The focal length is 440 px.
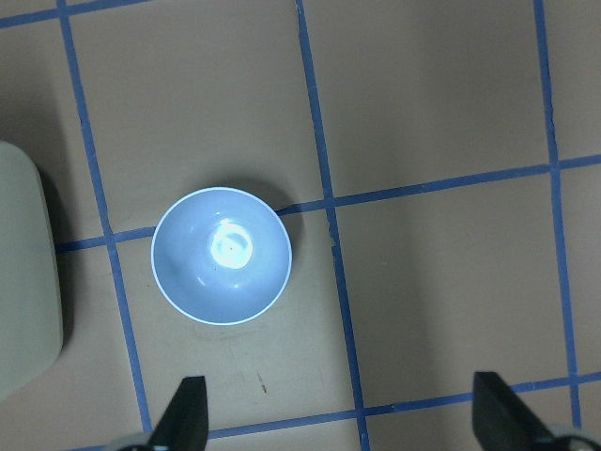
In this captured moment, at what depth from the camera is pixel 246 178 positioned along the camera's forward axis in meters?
0.474

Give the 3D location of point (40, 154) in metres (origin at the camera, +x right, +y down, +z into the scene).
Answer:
(-0.283, -0.078, 0.469)

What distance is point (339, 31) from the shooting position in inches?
18.02

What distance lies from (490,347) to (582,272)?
130 millimetres

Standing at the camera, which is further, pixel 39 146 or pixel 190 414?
pixel 39 146

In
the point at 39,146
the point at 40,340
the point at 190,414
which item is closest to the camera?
the point at 190,414

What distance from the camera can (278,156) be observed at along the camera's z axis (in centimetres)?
47.1

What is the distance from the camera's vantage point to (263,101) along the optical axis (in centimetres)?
46.5

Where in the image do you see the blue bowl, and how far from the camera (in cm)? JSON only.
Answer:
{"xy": [222, 256], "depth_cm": 47.6}

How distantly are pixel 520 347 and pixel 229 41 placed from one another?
0.462 m

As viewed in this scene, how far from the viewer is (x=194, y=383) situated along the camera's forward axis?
139 millimetres

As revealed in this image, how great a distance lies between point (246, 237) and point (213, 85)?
0.544 ft

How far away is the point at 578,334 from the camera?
0.489m

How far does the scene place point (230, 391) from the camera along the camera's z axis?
0.495 m

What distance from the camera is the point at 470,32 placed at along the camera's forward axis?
0.458 metres

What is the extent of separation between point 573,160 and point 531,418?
44.3 centimetres

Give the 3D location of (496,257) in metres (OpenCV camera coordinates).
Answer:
(0.213, 0.034, 0.480)

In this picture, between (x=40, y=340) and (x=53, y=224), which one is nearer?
(x=40, y=340)
